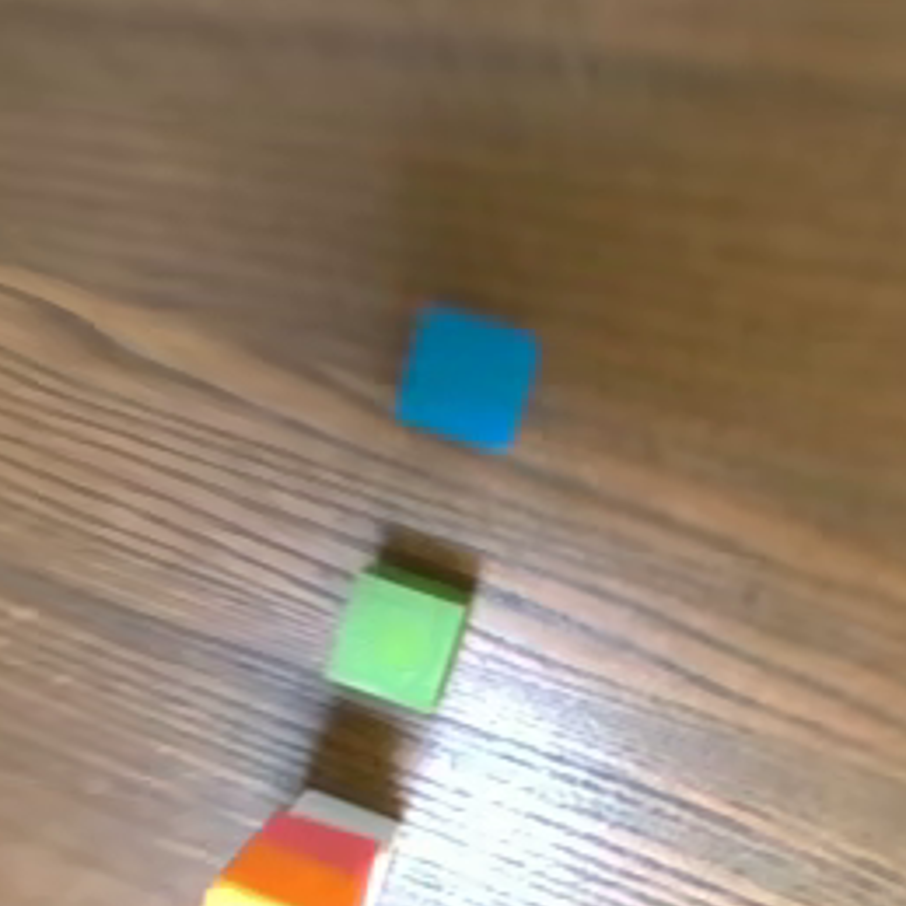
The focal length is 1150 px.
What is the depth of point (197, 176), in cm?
28.8
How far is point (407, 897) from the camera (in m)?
0.284
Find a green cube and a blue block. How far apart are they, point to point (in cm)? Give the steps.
Green cube: pixel (400, 631), depth ≈ 25.5 cm
Blue block: pixel (470, 365), depth ≈ 25.3 cm
Offset in the image plane ≈ 6.1 cm
Depth offset = 25.5 − 25.3 = 0.2 cm
Total distance = √(offset in the image plane² + depth offset²) = √(6.1² + 0.2²) = 6.1 cm
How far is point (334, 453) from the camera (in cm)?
28.4
